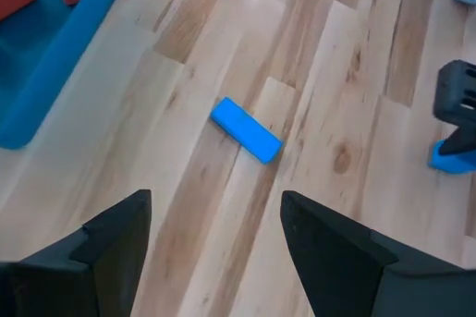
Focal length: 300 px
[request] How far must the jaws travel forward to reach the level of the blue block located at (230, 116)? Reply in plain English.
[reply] The gripper's remaining advance to be level with the blue block located at (230, 116) is 19.7 cm.
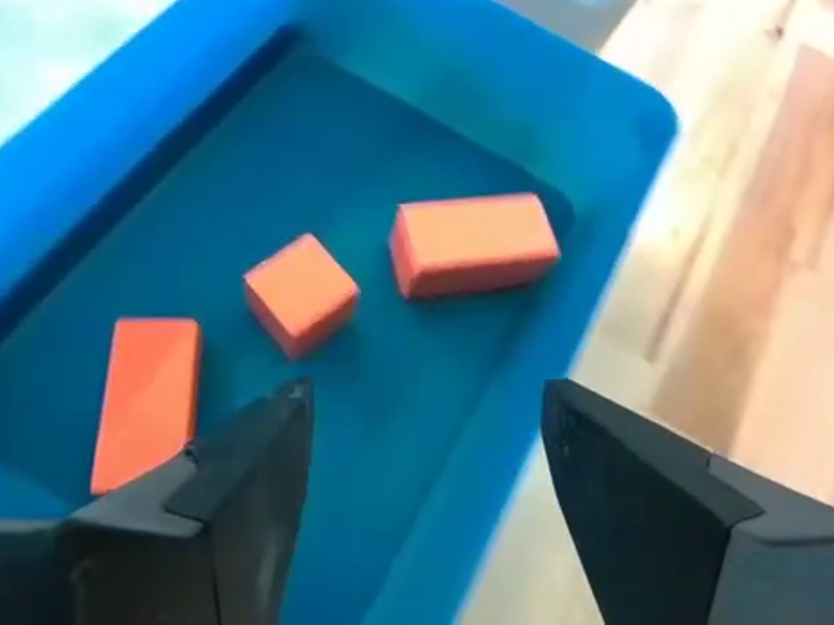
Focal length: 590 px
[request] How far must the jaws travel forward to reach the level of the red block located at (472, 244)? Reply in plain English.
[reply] The gripper's remaining advance to be level with the red block located at (472, 244) is 12.7 cm.
